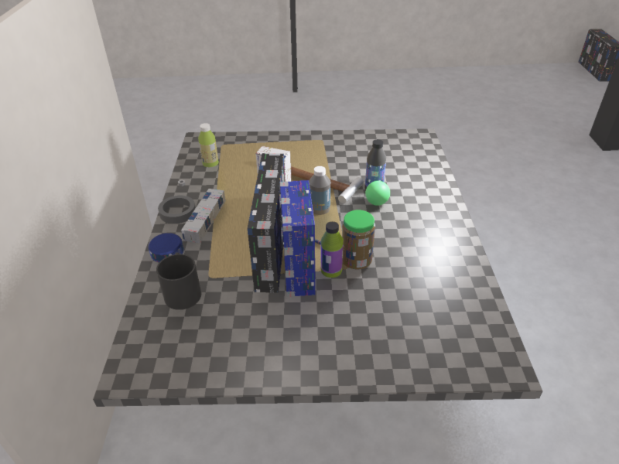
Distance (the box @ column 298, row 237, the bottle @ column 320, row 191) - 33cm
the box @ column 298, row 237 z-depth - 109cm
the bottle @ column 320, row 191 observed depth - 139cm
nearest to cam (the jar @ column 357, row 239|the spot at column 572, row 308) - the jar @ column 357, row 239
